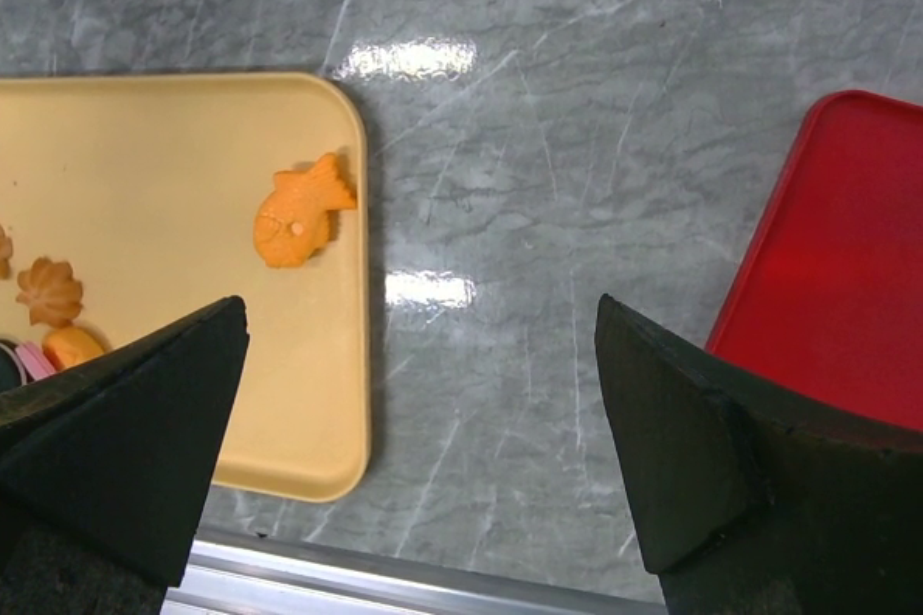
Which side of the image has the yellow tray near <135, 179> in it, left or right? -> left
Going to the orange fish cookie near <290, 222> and then back again, does the gripper move leftward first, in the camera's view? -> yes
